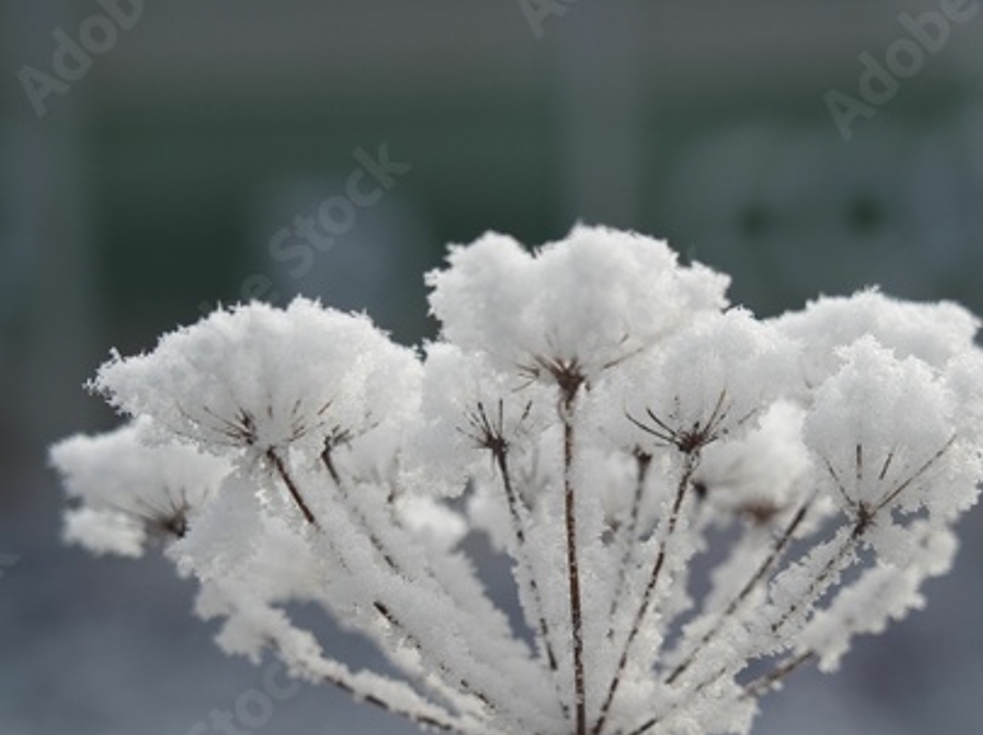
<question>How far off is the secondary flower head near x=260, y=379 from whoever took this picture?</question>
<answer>Roughly 22.9 cm.</answer>
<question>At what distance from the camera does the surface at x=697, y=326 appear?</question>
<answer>Roughly 23.2 cm.</answer>
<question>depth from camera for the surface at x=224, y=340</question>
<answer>Roughly 22.8 cm.</answer>
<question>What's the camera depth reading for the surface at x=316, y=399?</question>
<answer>Roughly 23.0 cm.</answer>
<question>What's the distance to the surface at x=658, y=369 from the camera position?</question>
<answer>Roughly 23.4 cm.</answer>
